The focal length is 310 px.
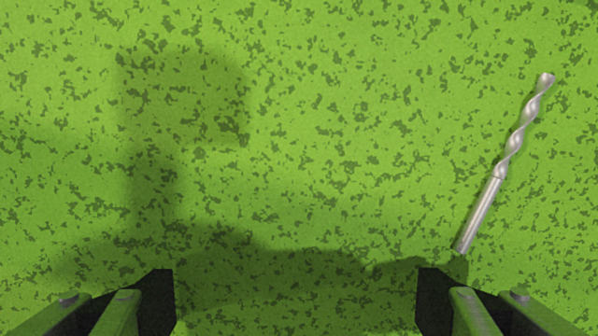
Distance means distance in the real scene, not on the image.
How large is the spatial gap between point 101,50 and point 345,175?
8.5 cm

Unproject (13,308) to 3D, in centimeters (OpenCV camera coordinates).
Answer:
(-10.1, 5.0, 11.0)

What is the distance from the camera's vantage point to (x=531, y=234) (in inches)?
4.28

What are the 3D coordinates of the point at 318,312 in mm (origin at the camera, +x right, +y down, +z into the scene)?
(7, 52, 113)

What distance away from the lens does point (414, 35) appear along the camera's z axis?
95 mm

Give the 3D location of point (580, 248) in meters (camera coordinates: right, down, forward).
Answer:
(0.100, 0.029, 0.110)

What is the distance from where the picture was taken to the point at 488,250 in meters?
0.110

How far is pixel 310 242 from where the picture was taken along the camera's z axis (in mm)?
108

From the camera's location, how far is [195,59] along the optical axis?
0.311 ft

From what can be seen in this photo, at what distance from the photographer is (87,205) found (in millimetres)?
103

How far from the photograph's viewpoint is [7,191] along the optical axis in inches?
4.01

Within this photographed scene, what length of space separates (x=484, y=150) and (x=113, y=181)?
12.2 centimetres

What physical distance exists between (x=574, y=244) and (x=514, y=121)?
5.1 centimetres

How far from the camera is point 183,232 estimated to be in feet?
0.347

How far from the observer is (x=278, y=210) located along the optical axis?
105 millimetres

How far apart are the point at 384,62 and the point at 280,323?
97mm
